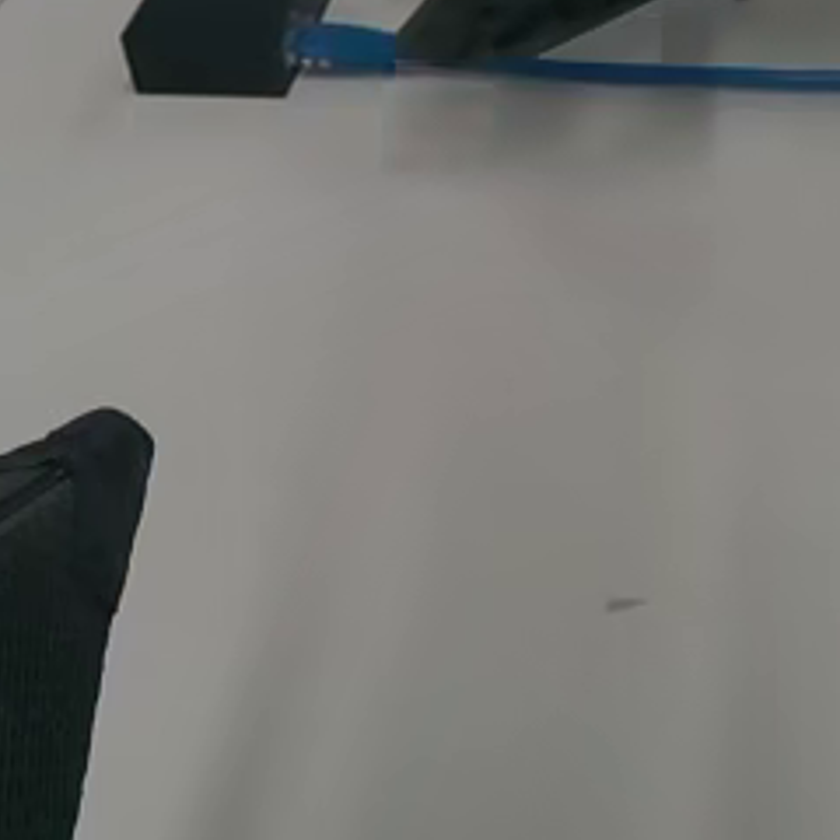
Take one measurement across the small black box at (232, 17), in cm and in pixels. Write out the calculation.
Real size ≈ 5.1 cm
Opposite edges: (134, 17), (320, 17)
Size in pixels = 320 − 134 = 186 px
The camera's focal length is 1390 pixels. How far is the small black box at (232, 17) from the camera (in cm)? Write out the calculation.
Depth = focal length × real size / size in pixels = 1390 × 5.1 / 186 = 38.1 cm
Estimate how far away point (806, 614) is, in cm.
24.2
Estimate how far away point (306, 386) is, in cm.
29.4
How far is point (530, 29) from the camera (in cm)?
33.0
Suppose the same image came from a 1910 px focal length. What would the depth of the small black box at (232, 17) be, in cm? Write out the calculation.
Depth = focal length × real size / size in pixels = 1910 × 5.1 / 186 = 52.4 cm
